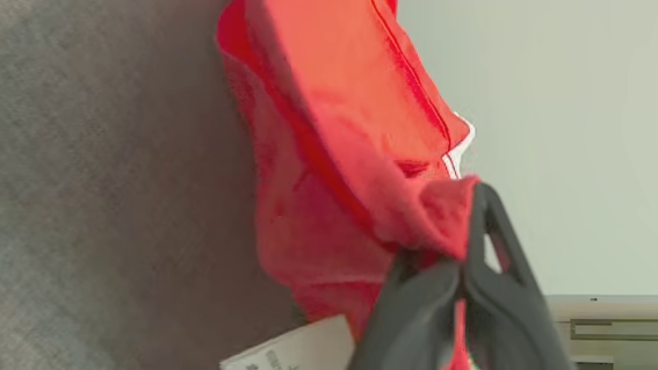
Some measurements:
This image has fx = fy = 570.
What distance is point (6,229) from the camera at? Report lengths in cm. -> Approximately 12.8 centimeters
Roughly how far is point (600,168) from point (179,355) in the actual scene? Report lengths in cm. -> Approximately 73.5 centimeters
Now find how far point (6,229) is from point (74,161). Report lengths in cm. -> Approximately 2.1 centimeters
